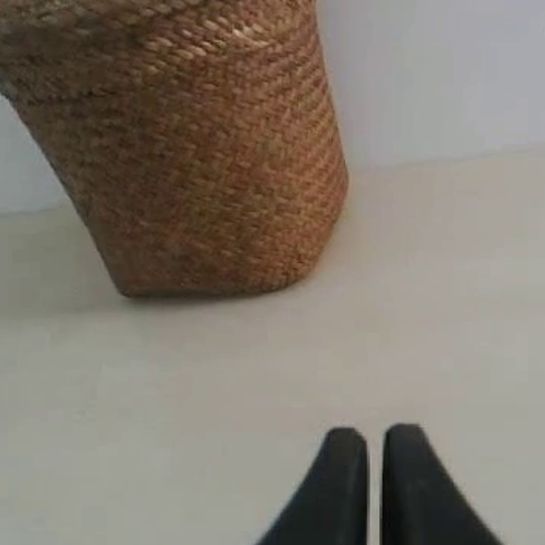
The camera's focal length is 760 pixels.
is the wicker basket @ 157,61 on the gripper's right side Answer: Nope
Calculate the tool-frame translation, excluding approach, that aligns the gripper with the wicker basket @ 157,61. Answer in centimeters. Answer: left: 12.2, up: 3.3
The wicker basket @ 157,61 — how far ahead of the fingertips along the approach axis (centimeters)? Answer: 35.7
